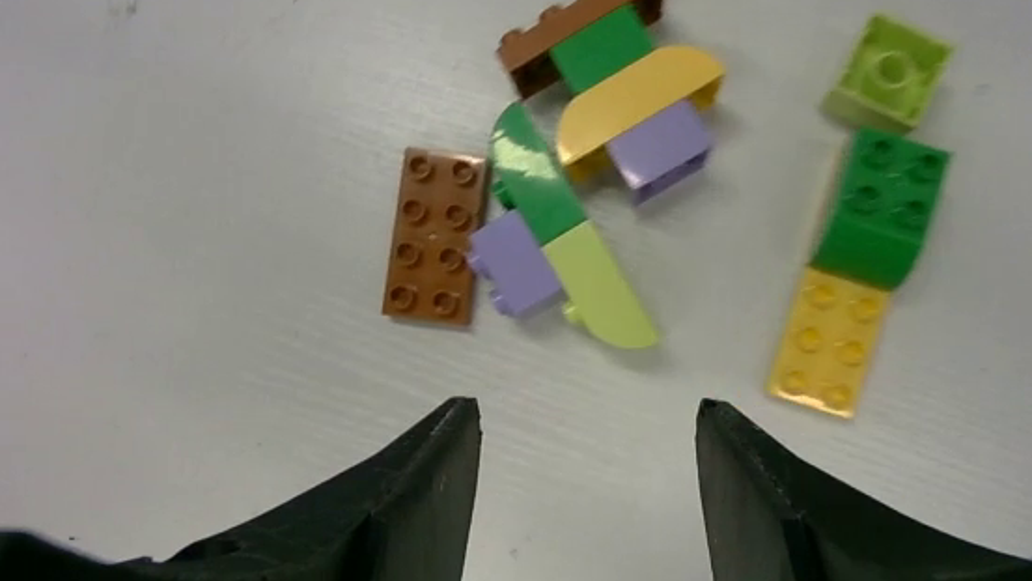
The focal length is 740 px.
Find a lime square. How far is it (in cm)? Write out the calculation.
Pixel: (889, 71)
Opposite edges: (865, 125), (914, 28)
Span in pixels = sqrt((914 - 865)^2 + (125 - 28)^2) = 109 px
True span ≈ 3.5 cm
Distance from the camera = focal length * true span / span in pixels = 740 * 3.5 / 109 = 23.8 cm
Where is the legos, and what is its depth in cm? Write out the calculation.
Pixel: (611, 113)
Opposite edges: (556, 139), (719, 60)
Span in pixels = sqrt((719 - 556)^2 + (139 - 60)^2) = 181 px
True span ≈ 6.0 cm
Distance from the camera = focal length * true span / span in pixels = 740 * 6.0 / 181 = 24.5 cm
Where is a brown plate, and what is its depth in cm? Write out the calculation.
Pixel: (437, 234)
Opposite edges: (425, 321), (449, 153)
Span in pixels = sqrt((449 - 425)^2 + (321 - 153)^2) = 170 px
True span ≈ 6.2 cm
Distance from the camera = focal length * true span / span in pixels = 740 * 6.2 / 170 = 27.0 cm
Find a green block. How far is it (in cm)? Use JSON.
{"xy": [885, 208], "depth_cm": 24.1}
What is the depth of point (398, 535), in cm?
9.3
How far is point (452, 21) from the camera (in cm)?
28.3
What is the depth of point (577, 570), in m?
0.269
